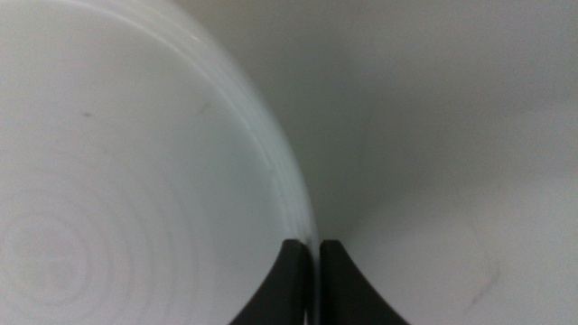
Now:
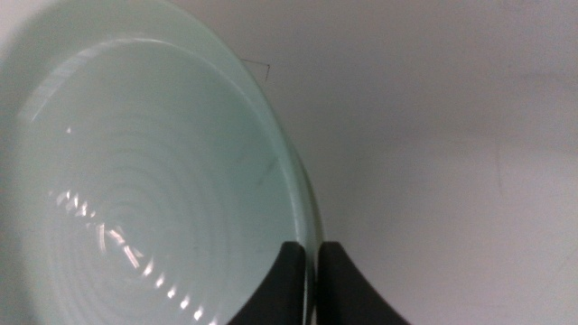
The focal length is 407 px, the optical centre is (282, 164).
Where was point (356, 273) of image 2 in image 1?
on the gripper
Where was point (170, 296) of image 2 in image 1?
out of view
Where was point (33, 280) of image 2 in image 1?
out of view
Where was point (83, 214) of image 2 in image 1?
out of view
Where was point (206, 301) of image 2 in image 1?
out of view
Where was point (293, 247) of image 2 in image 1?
on the gripper
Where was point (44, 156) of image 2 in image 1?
out of view
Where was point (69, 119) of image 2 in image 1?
out of view
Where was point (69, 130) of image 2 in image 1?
out of view
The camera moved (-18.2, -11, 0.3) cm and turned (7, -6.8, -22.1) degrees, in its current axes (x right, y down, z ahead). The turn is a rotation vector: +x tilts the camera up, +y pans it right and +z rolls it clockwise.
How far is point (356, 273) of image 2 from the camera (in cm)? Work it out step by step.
Match in image 1: it moves with the camera, so can't triangulate
Estimated depth ~ 9.6 cm
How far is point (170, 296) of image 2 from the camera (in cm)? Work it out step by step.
Match in image 1: out of view, so can't triangulate
Estimated depth ~ 16.2 cm
